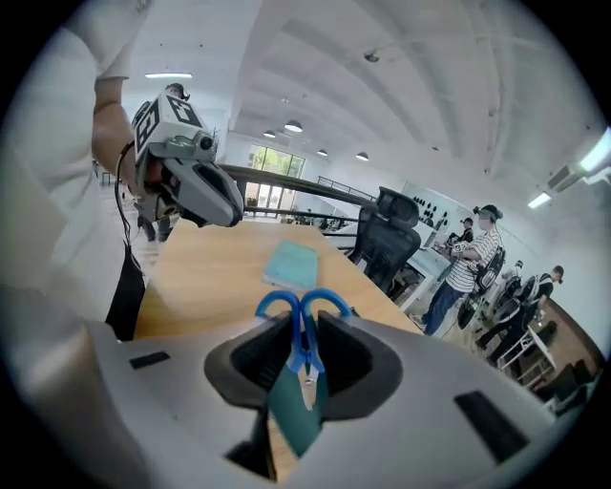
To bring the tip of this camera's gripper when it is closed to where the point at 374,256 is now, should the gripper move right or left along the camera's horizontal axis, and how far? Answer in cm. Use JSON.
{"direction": "right", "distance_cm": 50.9}

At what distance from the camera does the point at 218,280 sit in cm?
37.6

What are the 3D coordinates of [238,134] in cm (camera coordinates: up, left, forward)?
(452.1, 281.9, 489.4)

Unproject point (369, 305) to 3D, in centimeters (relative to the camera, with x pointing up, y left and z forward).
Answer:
(-22.9, -23.3, 47.1)

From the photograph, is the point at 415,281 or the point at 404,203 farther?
the point at 415,281

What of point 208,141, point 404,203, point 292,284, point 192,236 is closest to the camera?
point 208,141

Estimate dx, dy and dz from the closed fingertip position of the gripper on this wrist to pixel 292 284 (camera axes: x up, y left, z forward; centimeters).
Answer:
(-7.4, 3.2, 31.7)

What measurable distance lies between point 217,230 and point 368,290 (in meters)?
0.703

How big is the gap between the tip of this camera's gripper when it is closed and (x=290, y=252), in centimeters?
45.3

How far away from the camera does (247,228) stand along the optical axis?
2.268ft

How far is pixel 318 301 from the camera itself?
0.432 meters

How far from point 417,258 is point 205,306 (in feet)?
5.145

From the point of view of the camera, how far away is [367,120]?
3.619 meters

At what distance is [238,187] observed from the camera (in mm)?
755

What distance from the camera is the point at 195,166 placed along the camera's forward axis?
0.141 metres

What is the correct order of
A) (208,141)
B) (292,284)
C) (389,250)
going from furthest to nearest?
(389,250) → (292,284) → (208,141)

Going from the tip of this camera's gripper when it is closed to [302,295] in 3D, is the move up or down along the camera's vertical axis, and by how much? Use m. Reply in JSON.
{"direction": "down", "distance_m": 0.113}

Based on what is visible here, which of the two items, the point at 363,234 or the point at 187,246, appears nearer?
the point at 187,246

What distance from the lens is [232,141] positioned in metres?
4.984

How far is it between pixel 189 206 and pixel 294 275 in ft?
1.191

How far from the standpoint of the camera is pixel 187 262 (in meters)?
0.385

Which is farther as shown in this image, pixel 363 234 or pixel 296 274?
pixel 363 234

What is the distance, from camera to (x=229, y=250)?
1.660 ft

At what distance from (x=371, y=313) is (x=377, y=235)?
0.626 m

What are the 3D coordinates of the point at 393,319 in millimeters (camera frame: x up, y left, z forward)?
(-277, -315, 431)

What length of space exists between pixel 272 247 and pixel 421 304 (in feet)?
8.406

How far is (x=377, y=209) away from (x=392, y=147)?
19.271 ft
